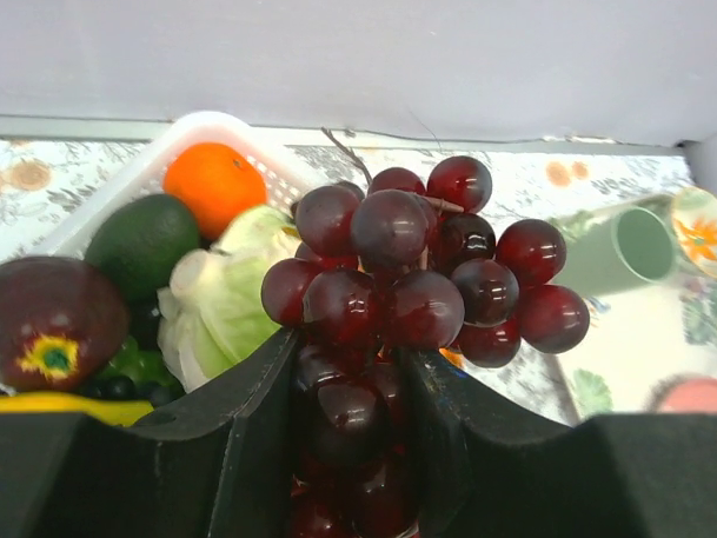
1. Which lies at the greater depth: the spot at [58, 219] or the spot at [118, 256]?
the spot at [58, 219]
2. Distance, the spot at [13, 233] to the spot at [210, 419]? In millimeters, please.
roughly 398 mm
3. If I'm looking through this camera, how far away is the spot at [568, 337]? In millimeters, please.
roughly 132 mm
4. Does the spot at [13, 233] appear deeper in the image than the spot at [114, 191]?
yes
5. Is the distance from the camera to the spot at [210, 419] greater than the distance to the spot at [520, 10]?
no
